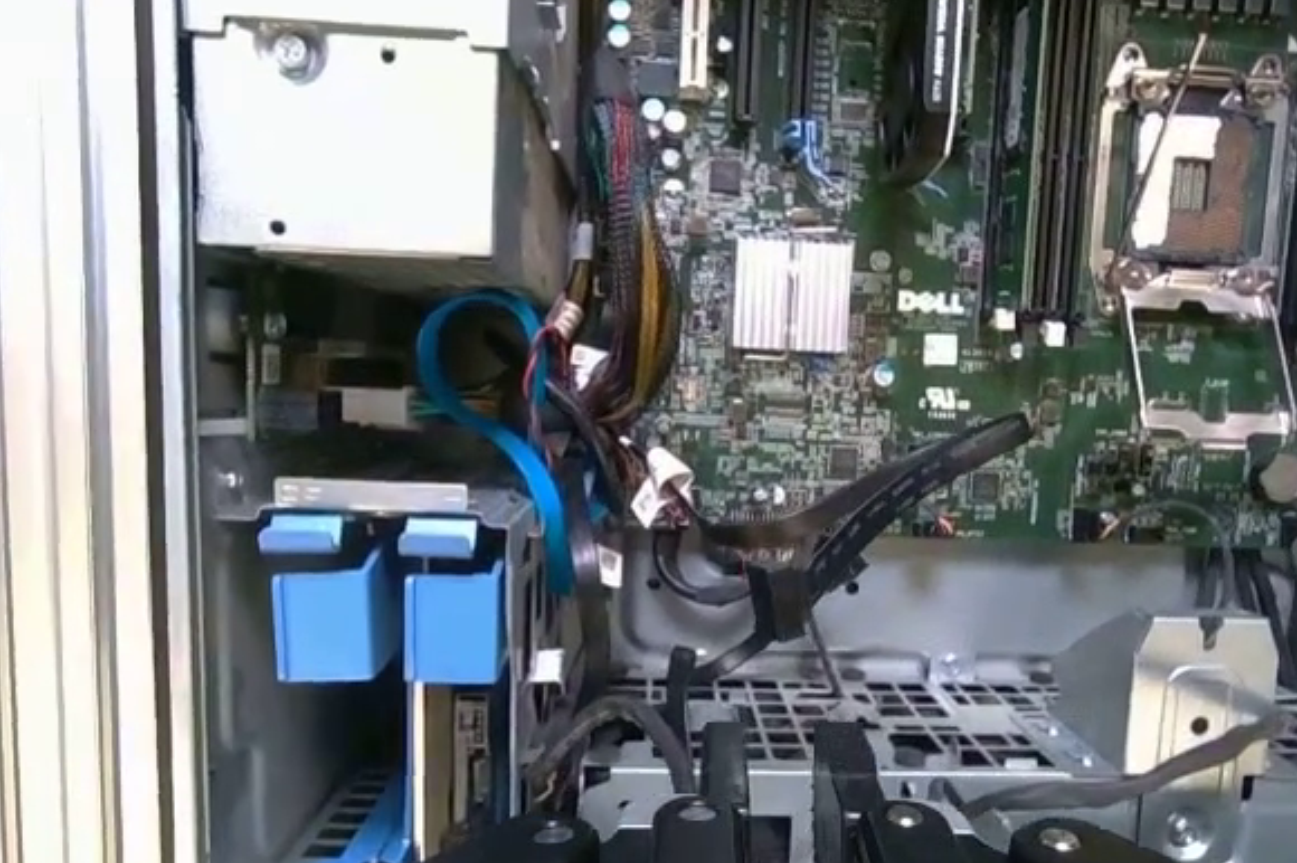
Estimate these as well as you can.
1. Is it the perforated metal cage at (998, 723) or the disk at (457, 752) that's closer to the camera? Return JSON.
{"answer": "disk"}
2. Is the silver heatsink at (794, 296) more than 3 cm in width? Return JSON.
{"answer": true}
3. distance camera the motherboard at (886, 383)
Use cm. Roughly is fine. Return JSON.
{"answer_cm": 34}
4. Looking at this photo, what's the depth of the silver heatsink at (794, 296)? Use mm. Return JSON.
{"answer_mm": 328}
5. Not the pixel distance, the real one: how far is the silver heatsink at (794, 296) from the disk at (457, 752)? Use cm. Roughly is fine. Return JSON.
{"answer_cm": 20}
